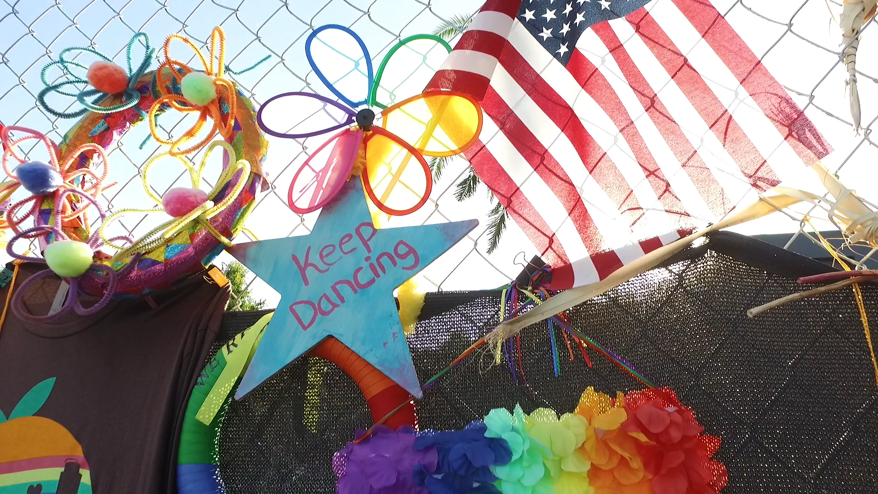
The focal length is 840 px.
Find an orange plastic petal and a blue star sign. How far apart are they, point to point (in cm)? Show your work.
Orange plastic petal: at (436, 121), depth ≈ 78.7 cm
Blue star sign: at (342, 287), depth ≈ 78.6 cm
Gap across the image ≈ 17.9 cm
Depth gap = 78.7 − 78.6 = 0.1 cm
Total distance = √(gap across the image² + depth gap²) = √(17.9² + 0.1²) = 17.9 cm
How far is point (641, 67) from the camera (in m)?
0.786
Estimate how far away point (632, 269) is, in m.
0.747
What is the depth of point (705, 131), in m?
0.759
